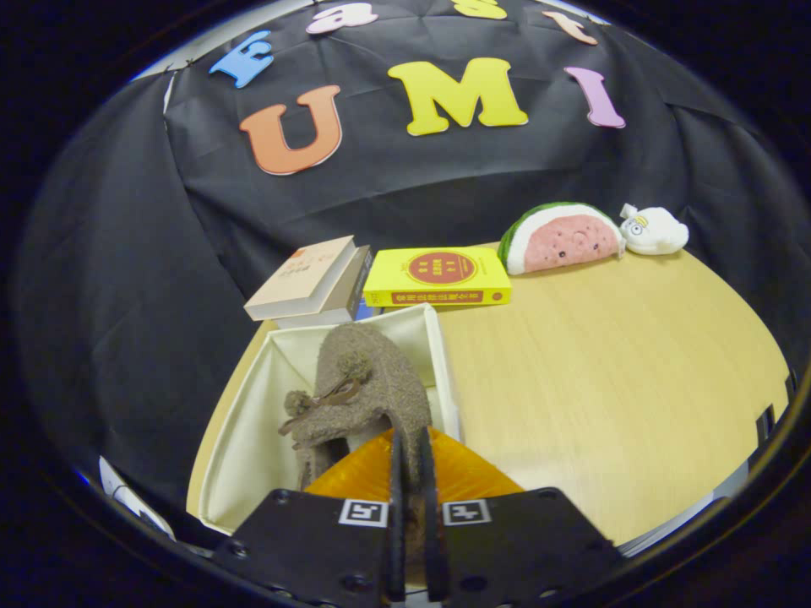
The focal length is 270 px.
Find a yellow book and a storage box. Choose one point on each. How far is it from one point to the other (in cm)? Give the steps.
Yellow book: pixel (437, 275), depth ≈ 50.3 cm
Storage box: pixel (253, 458), depth ≈ 17.3 cm
Offset across the image ≈ 29.0 cm
Depth offset = 50.3 − 17.3 = 33.0 cm
Distance = √(offset across the image² + depth offset²) = √(29.0² + 33.0²) = 43.9 cm
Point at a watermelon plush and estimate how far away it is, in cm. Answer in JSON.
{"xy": [561, 235], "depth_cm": 48.3}
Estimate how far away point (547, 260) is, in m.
0.509
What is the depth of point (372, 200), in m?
0.729
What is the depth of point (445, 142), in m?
0.623
